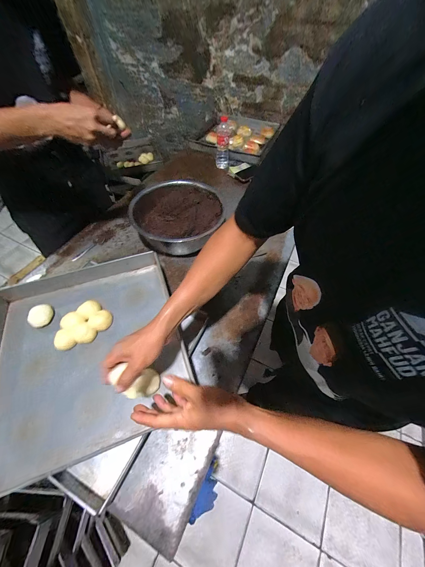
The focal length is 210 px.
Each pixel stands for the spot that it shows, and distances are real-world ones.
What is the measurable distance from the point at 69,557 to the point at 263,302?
939 millimetres

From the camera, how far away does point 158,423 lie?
1.048 feet

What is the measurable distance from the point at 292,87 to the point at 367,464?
162.8 centimetres

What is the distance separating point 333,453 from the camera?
0.27 m

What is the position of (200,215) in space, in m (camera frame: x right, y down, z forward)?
(-0.044, -0.249, 0.766)

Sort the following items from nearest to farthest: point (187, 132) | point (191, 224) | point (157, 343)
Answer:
1. point (157, 343)
2. point (191, 224)
3. point (187, 132)

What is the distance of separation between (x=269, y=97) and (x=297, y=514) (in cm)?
227.8

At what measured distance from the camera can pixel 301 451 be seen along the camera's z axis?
27.6cm

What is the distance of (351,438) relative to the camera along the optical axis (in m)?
0.27

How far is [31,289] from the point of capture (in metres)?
0.61

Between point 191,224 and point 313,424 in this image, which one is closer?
point 313,424

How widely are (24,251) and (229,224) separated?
239.4cm

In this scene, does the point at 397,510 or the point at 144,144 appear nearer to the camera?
the point at 397,510

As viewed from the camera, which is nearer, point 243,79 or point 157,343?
point 157,343

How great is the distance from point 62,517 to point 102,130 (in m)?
1.05

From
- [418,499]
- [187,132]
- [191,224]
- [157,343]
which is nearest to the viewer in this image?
[418,499]

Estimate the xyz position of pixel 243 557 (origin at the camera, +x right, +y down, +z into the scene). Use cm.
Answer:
(12.6, 112.0, 85.9)

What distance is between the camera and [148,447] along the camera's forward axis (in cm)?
47.4

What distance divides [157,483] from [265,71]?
185.1 cm

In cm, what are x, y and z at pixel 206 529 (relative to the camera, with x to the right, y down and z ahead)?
(-2.4, 104.8, 89.4)

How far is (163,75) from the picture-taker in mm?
1631

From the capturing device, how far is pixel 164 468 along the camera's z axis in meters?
0.46

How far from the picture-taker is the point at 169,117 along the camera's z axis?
1.73 metres
